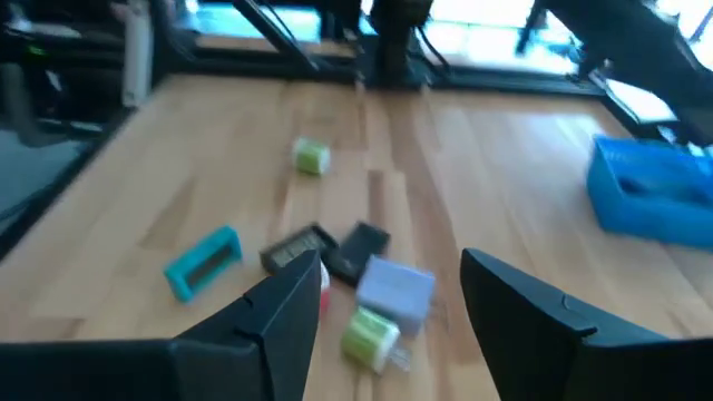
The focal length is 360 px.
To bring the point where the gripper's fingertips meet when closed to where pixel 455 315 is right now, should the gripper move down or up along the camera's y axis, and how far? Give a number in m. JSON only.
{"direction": "down", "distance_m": 0.079}

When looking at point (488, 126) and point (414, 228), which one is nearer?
point (414, 228)

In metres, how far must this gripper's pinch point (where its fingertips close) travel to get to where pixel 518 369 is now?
0.04

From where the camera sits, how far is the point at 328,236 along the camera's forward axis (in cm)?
33.8

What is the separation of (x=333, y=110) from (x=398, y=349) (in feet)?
1.18

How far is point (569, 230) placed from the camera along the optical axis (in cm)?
39.0

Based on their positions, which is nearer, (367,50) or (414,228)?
(414,228)

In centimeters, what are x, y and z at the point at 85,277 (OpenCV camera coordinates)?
(-23.5, 6.6, 30.2)

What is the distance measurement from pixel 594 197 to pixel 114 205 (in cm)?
52.4

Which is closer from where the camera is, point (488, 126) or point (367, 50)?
point (488, 126)

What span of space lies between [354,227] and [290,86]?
0.33 meters

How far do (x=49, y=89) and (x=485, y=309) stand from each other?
2.539 feet

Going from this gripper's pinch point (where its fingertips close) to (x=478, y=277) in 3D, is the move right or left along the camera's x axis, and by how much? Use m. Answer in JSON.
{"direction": "right", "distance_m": 0.019}

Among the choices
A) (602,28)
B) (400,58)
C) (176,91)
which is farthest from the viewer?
(400,58)

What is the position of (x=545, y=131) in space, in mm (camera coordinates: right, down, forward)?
(270, -102, 536)

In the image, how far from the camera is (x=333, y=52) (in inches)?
25.61

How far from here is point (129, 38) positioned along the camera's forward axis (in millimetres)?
497

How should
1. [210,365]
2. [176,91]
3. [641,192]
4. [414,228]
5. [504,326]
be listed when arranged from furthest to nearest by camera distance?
[176,91] → [641,192] → [414,228] → [504,326] → [210,365]

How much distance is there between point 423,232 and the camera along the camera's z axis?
1.220 ft

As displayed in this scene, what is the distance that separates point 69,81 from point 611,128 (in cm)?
87.3

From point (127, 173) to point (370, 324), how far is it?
1.065 ft

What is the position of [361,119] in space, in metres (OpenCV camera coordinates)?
(-0.003, -0.115, 0.519)

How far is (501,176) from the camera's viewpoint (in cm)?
44.9

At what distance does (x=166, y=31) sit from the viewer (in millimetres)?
529

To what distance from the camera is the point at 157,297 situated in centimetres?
29.5

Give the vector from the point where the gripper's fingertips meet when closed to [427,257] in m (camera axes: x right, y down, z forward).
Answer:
(0.050, 0.037, 0.239)

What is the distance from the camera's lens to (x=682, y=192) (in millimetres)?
438
